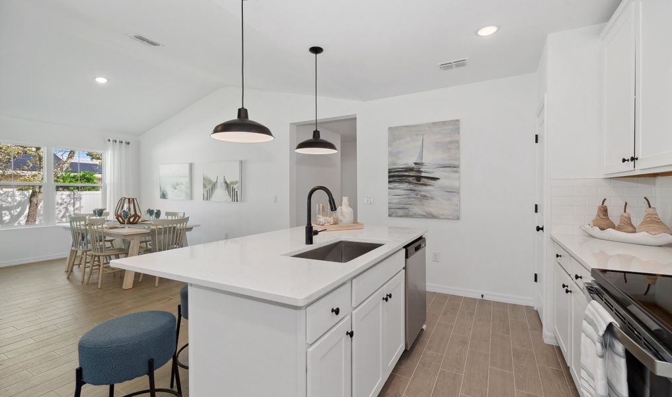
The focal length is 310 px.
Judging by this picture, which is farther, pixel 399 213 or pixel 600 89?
pixel 399 213

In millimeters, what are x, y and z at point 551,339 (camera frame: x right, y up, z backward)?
(1770, -1154, -2553)

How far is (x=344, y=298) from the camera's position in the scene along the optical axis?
4.71ft

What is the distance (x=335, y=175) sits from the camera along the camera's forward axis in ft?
22.0

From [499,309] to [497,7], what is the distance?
111 inches

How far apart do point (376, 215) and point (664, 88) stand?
3.01 m

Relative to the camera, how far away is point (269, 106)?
520cm

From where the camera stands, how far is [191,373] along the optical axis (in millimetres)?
1459

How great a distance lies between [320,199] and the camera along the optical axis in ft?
20.6

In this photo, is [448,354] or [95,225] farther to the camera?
[95,225]

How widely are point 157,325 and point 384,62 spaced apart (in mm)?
2838

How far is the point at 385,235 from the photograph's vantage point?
2518 mm

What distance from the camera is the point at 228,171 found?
18.6 feet

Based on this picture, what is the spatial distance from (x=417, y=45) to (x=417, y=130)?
1331 mm

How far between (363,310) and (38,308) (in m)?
3.86

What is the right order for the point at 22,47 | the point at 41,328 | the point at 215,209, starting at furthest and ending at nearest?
the point at 215,209
the point at 22,47
the point at 41,328

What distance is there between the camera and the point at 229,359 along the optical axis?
4.38 feet

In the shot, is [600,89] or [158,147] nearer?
[600,89]

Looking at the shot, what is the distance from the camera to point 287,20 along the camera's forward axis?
241cm

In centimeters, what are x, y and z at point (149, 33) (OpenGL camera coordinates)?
(-191, 169, -319)

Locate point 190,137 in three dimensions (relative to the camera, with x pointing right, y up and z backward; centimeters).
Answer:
(-291, 122, -622)

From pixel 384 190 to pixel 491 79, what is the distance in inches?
70.1

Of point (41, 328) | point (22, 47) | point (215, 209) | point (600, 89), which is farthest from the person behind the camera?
point (215, 209)
